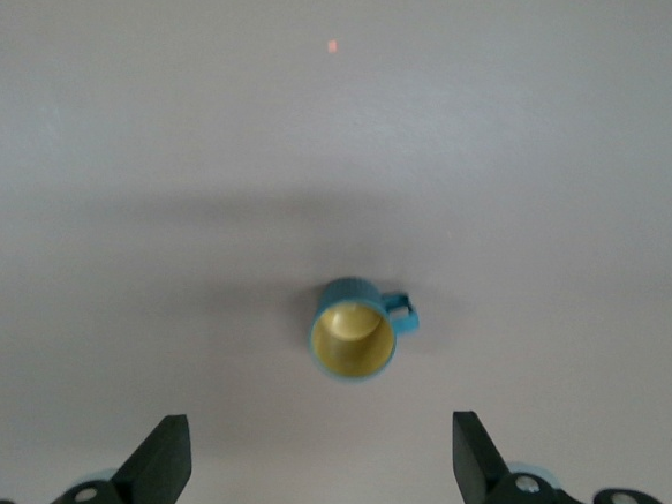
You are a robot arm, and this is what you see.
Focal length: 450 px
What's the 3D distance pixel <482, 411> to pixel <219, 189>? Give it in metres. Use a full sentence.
The distance from pixel <482, 411> to pixel <219, 189> is 0.397 m.
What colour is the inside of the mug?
Yellow
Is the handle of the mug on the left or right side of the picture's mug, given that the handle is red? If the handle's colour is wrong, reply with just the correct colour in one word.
Blue
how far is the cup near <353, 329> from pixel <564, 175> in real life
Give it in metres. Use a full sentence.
The distance of pixel <564, 175> from the cup near <353, 329> is about 0.284 m.
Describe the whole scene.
A single mug with a handle sits near the middle of a plain, pale grey surface, with soft shadows around it. Two dark gripper fingers reach in from the bottom corners, and a tiny pinkish mark is visible near the top. Nothing is being held by the gripper.
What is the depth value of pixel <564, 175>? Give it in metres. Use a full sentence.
The camera depth at pixel <564, 175> is 0.468 m.
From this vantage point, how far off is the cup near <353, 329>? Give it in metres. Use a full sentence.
The cup near <353, 329> is at a depth of 0.506 m.
